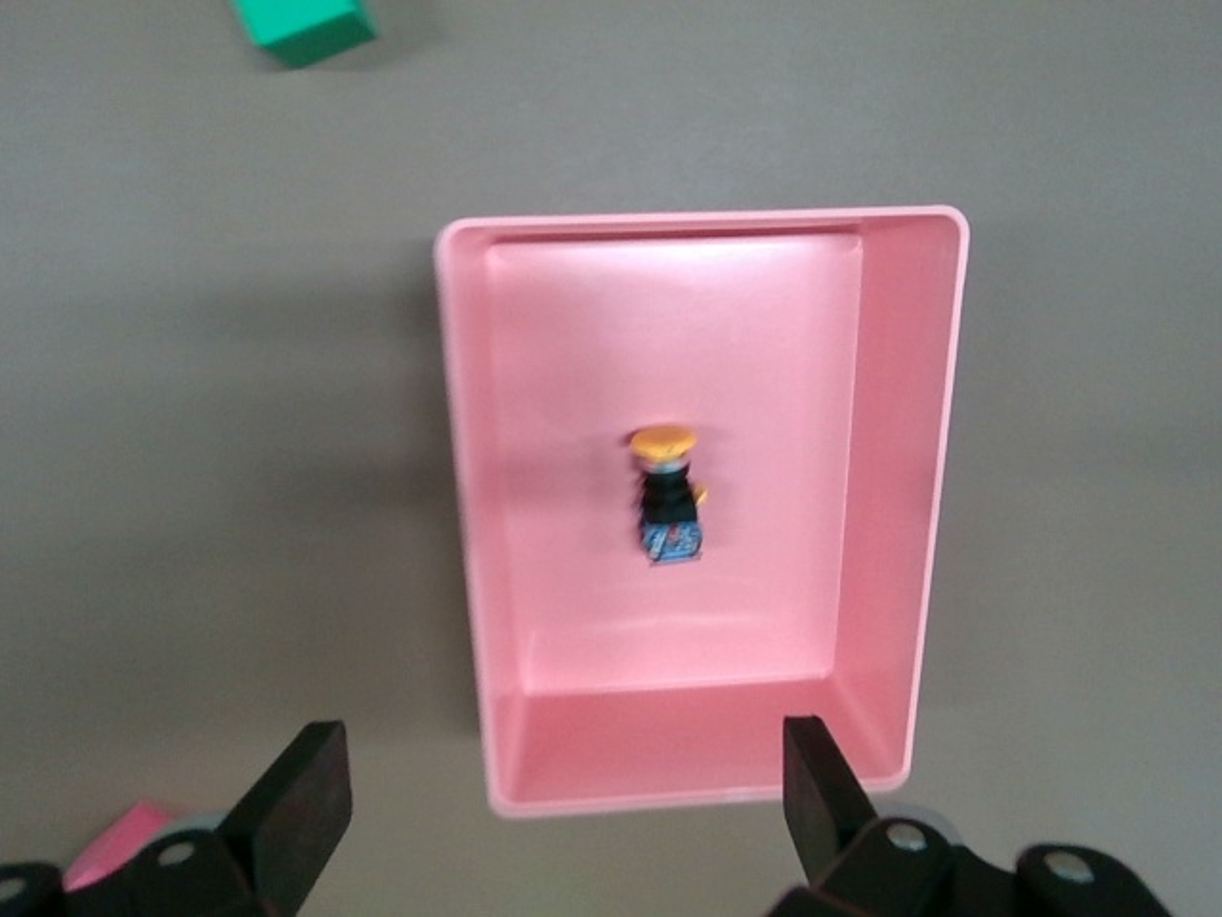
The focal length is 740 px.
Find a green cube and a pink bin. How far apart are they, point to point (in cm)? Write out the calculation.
Green cube: at (302, 33), depth ~ 34.7 cm
Pink bin: at (791, 335), depth ~ 44.5 cm
Difference across the image ~ 28.4 cm
Depth difference = 44.5 - 34.7 = 9.8 cm
Total distance = sqrt(difference across the image**2 + depth difference**2) = sqrt(28.4**2 + 9.8**2) = 30.0 cm
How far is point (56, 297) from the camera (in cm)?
41.3
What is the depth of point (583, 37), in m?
0.390
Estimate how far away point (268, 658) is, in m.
0.488
